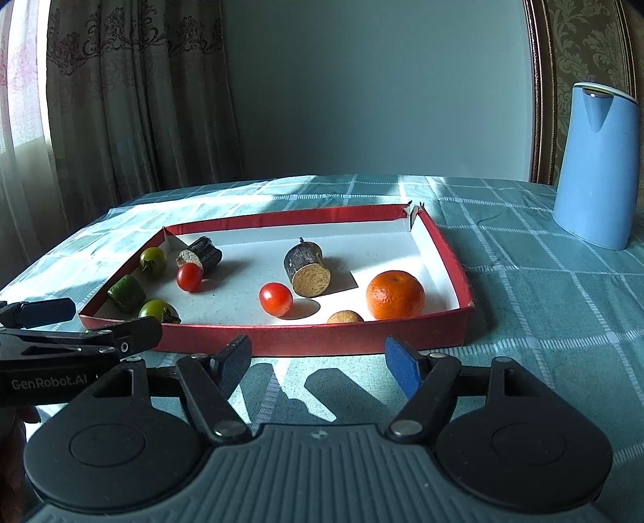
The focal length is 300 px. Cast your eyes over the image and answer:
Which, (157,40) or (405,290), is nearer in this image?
(405,290)

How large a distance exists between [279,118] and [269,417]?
1239 mm

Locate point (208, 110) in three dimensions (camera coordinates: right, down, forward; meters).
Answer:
(-0.478, -0.688, 1.119)

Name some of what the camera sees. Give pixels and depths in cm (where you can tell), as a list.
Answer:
- blue kettle [595,165]
- desk [543,290]: 22.5 cm

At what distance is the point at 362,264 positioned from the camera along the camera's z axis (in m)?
0.295

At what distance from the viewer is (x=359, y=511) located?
3.6cm

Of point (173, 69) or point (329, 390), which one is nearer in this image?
point (329, 390)

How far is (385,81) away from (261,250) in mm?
918

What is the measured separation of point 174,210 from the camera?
0.529 m

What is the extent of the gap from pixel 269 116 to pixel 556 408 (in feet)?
4.403

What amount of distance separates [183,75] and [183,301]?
1.173 m

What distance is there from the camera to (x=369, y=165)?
3.636ft

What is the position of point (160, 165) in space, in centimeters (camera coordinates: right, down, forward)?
(-59.1, -38.7, 97.3)

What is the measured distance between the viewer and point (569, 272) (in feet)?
0.793

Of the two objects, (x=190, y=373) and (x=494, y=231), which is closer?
(x=190, y=373)

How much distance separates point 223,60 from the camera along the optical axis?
1085 millimetres

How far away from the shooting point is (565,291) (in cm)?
21.7

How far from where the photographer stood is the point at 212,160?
3.980ft
